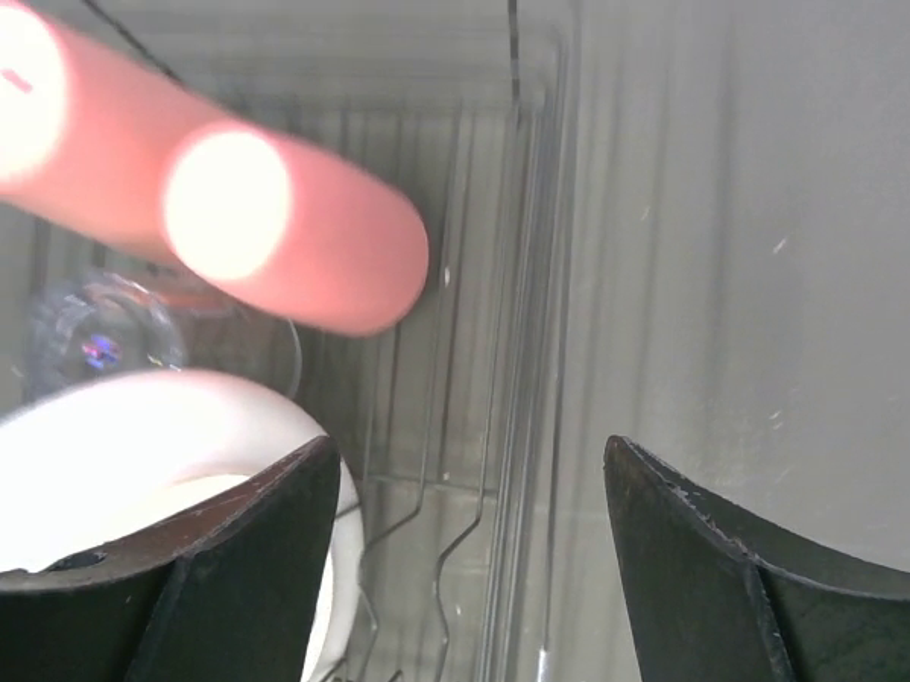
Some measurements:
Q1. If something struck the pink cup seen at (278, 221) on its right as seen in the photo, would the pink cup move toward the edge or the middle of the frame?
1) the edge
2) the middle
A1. 1

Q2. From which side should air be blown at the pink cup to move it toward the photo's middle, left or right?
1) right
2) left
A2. 2

